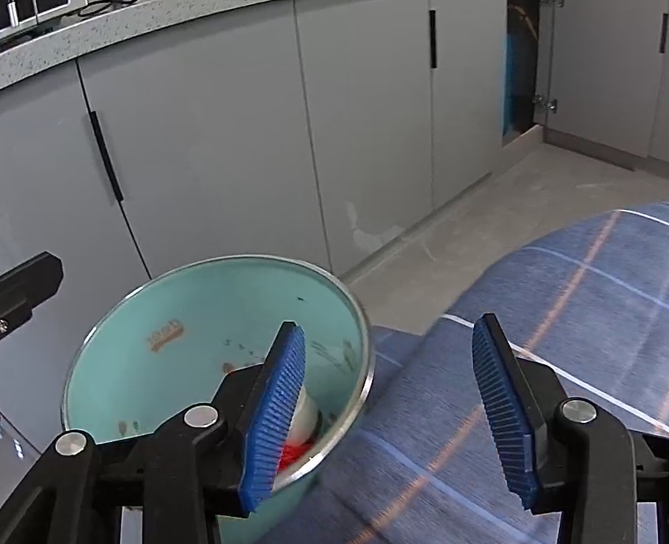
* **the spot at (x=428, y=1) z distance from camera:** 912 millimetres.
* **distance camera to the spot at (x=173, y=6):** 549 millimetres.
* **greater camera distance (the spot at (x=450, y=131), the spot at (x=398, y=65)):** The spot at (x=450, y=131).
